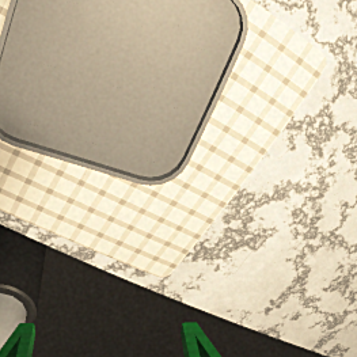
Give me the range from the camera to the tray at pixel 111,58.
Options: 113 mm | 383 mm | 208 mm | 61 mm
383 mm
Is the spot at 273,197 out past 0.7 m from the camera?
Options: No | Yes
No
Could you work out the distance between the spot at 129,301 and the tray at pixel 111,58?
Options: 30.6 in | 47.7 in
47.7 in
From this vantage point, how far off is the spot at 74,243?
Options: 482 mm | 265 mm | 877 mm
482 mm
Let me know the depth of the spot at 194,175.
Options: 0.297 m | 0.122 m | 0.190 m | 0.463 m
0.463 m
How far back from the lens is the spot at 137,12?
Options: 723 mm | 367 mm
367 mm
